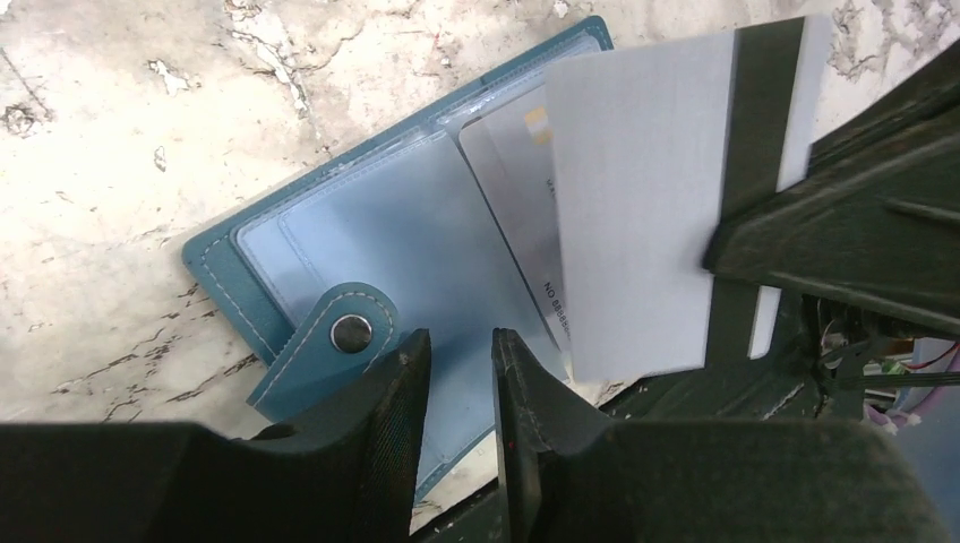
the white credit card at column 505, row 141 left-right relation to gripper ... right
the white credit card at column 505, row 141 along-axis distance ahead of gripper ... 0.055m
